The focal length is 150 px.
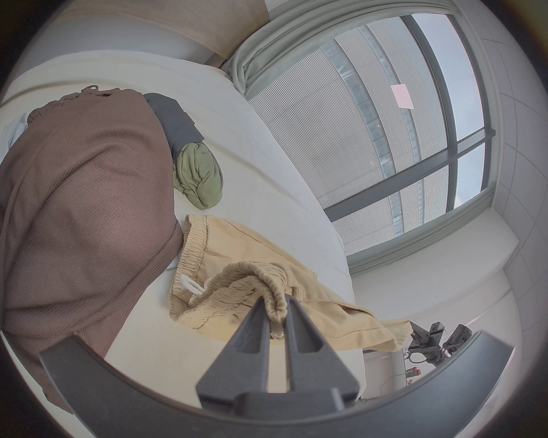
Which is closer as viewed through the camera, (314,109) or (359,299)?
(314,109)

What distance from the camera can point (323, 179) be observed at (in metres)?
1.348

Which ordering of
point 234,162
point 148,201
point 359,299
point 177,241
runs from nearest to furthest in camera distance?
1. point 148,201
2. point 177,241
3. point 234,162
4. point 359,299

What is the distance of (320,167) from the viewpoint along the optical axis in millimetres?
1270

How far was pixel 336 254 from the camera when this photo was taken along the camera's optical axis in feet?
3.412

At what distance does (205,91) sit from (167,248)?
1.923ft

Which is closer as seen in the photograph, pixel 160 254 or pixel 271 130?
pixel 160 254

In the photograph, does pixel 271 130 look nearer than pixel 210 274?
No

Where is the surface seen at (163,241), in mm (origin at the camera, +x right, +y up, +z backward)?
(-136, -28, -156)

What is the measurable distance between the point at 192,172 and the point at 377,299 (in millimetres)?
2255

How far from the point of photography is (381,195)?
1234 millimetres

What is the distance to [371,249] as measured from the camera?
1629mm

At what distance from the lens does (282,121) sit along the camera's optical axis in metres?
1.041

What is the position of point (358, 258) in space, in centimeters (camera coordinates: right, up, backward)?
(106.6, -49.4, -168.2)

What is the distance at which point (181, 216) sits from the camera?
0.703ft

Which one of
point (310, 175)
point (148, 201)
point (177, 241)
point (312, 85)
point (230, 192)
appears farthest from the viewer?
point (310, 175)

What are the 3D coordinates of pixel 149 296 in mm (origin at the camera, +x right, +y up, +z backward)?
(-149, -93, -130)

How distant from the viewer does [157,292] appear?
14.1 cm

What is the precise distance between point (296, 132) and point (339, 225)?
3.457 ft

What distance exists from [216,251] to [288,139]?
1.188 m

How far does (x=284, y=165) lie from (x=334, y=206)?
88.6 centimetres

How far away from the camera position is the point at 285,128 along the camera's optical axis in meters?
1.076

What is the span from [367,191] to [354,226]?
1.395ft
